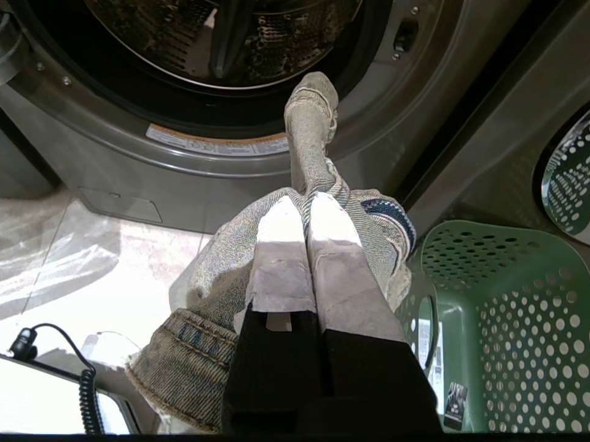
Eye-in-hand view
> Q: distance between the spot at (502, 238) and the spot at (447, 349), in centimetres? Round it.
Around 33 cm.
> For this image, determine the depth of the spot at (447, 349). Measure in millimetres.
Around 903 mm.
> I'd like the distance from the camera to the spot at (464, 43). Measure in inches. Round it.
Around 17 in.
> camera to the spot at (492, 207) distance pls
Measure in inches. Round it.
Around 25 in.
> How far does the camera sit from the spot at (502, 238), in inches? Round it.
Around 27 in.
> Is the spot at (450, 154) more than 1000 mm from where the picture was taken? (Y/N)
N.
